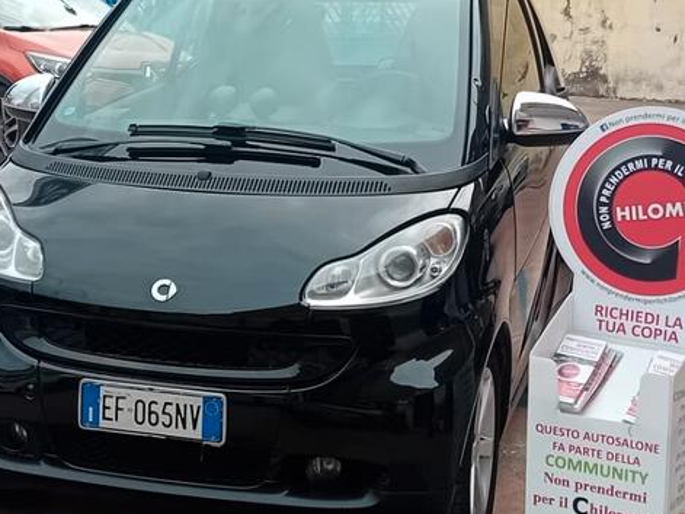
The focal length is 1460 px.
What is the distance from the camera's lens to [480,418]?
396cm

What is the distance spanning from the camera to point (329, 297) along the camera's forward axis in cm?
372

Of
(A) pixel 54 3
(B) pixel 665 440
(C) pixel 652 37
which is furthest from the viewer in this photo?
(C) pixel 652 37

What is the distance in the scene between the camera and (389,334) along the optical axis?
3.71 metres

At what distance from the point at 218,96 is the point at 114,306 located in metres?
1.03

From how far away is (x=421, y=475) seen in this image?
369cm

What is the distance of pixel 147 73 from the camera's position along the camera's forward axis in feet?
15.3

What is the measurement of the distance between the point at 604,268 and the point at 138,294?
1.18m

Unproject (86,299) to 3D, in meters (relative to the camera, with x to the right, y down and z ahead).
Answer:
(-0.66, 0.11, 3.76)

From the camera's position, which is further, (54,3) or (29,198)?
(54,3)

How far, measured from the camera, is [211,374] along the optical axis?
12.1 feet

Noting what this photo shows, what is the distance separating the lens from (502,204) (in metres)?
4.34

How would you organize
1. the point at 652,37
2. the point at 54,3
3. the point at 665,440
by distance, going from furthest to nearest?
the point at 652,37 → the point at 54,3 → the point at 665,440

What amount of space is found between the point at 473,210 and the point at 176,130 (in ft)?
3.12

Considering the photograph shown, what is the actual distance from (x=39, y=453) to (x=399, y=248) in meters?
1.10

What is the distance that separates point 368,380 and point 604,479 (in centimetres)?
63

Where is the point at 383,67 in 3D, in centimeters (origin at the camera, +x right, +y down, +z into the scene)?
(13, -59, 454)

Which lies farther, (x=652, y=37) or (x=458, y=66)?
(x=652, y=37)

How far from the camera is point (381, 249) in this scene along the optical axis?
3.82m

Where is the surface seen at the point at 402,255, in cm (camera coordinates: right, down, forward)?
(15, 0, 381)

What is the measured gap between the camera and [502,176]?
14.5 feet

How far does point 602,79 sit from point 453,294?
17704 millimetres

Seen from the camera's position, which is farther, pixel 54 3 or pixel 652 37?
pixel 652 37
